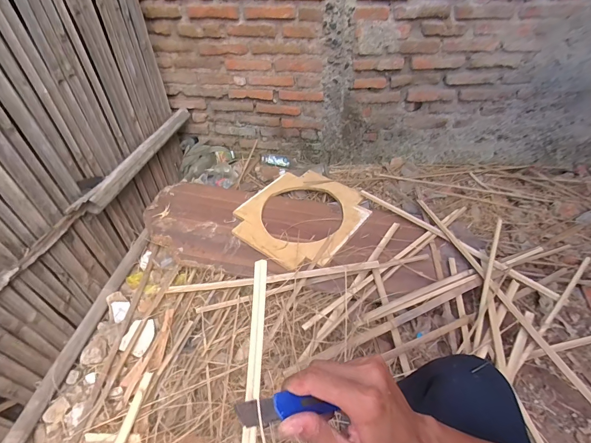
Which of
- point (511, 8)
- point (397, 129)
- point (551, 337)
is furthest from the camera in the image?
point (397, 129)

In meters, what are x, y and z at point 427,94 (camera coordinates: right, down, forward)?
(0.582, -0.559, 1.438)

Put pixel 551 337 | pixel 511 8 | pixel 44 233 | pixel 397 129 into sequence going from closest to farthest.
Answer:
pixel 44 233
pixel 551 337
pixel 511 8
pixel 397 129

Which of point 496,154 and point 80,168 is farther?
point 496,154

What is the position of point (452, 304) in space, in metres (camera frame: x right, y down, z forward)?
(0.486, 0.259, 1.017)

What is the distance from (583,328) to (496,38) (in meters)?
1.072

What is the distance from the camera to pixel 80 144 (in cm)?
101.3

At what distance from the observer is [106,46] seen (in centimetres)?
107.5

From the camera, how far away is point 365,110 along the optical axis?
4.862 ft

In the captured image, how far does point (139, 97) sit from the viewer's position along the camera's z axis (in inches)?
49.87

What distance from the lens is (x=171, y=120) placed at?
1440 mm

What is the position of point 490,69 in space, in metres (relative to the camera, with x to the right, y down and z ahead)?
(0.791, -0.617, 1.317)

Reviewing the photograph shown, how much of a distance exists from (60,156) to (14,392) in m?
0.621

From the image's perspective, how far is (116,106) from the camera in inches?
45.22

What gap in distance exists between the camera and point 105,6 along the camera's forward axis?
1053mm

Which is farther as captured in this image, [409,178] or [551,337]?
[409,178]

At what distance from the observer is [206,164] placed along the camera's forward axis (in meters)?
1.626

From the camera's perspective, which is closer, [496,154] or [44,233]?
[44,233]

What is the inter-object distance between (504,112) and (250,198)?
46.19 inches

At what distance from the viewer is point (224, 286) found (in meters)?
1.128

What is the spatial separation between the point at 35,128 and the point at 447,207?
1416 mm

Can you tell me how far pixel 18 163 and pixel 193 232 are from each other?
57.4 cm

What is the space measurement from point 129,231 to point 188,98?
0.698 metres
